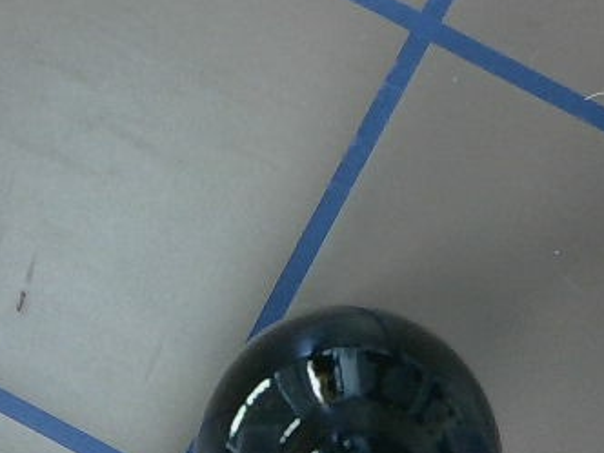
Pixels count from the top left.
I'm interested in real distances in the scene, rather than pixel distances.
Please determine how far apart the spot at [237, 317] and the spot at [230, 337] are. 0.010m
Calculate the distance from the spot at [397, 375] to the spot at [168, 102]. 0.214m
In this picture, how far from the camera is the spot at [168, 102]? 0.379m
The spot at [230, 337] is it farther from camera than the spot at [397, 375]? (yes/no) Yes
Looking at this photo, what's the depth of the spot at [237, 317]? 0.385m
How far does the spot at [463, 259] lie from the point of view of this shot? 0.380m
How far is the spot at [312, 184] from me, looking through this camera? 0.380m
